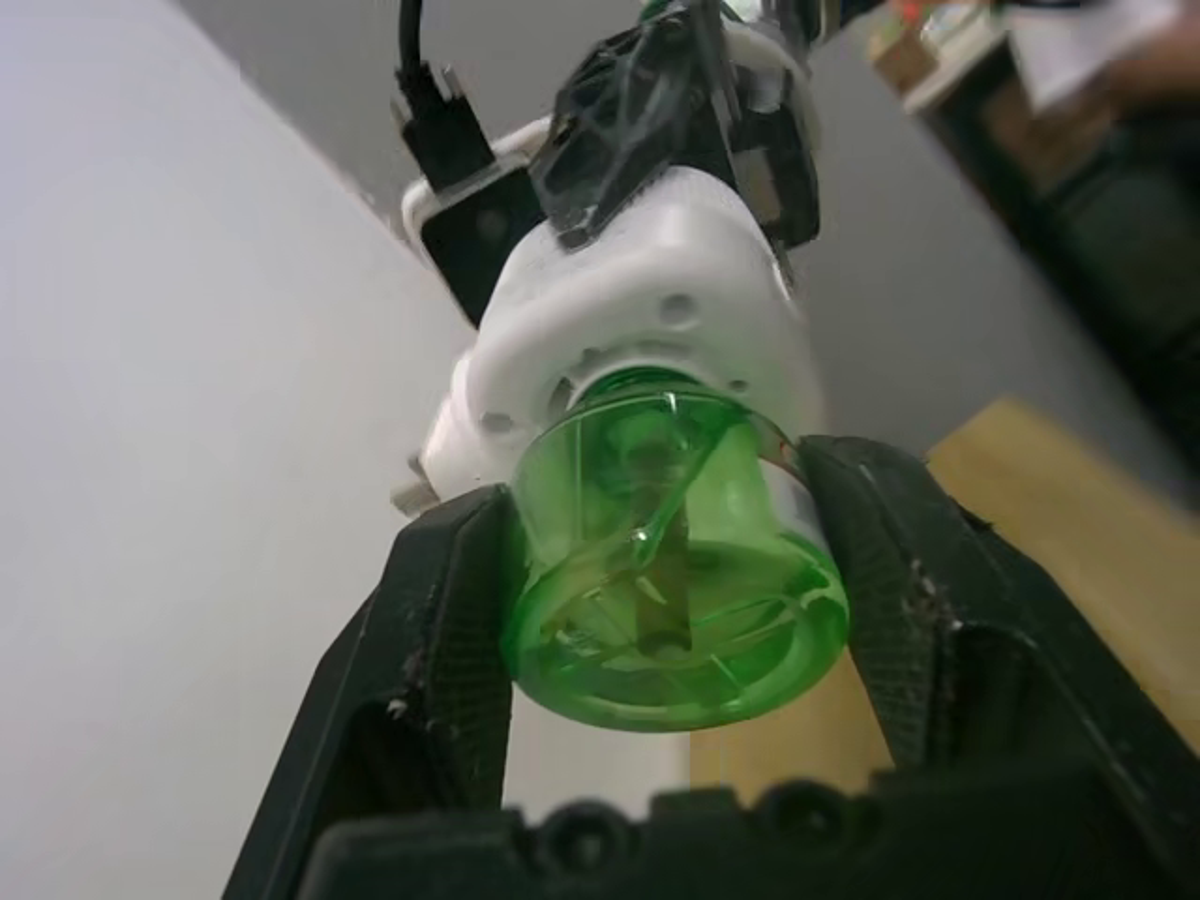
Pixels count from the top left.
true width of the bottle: 4 centimetres
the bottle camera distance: 9 centimetres
